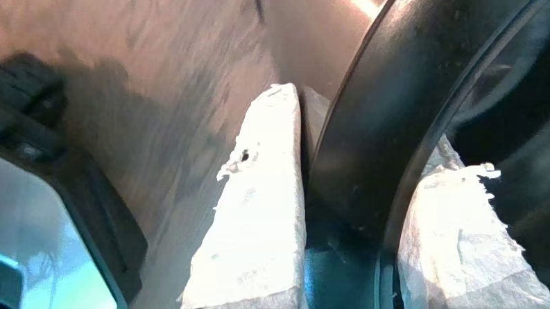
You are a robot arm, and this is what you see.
Input: Give me the depth of pixel (x=73, y=28). Use m.
Output: 0.580
Input: distance camera pixel (x=174, y=261)
Use m.
Output: 0.710
Input: Who's farther from the camera here, pixel (x=193, y=174) or pixel (x=16, y=269)?
Output: pixel (x=193, y=174)
Input: Estimate the camera's range to pixel (x=166, y=196). Use m.
Output: 0.669
Input: From the viewpoint of this shot, is pixel (x=151, y=288) under 1.3 m away?
Output: yes
